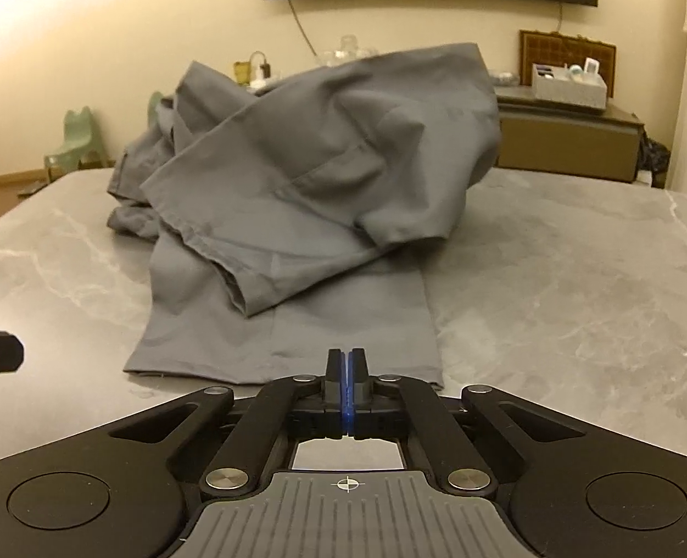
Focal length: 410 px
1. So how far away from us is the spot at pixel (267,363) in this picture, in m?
approximately 0.273 m
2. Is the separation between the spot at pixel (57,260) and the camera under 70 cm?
yes
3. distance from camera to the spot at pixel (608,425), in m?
approximately 0.212 m
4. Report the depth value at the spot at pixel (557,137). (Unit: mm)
approximately 1247 mm
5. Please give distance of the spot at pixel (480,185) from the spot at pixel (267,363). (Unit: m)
approximately 0.397 m
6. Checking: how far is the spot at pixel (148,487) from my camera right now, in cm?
approximately 5.5 cm
